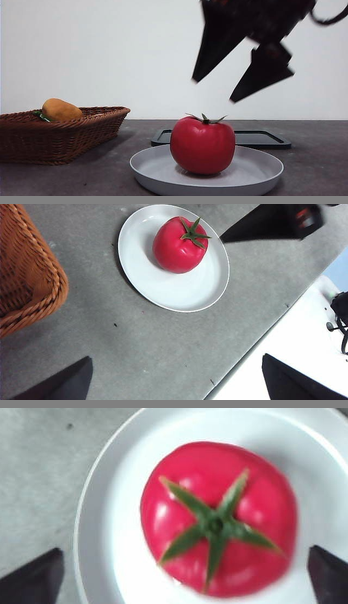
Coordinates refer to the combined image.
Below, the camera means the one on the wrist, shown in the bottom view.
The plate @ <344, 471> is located 126 mm from the end effector's fingertips.
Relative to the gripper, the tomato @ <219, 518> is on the right.
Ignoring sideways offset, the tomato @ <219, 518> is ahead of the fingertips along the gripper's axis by 44 mm.
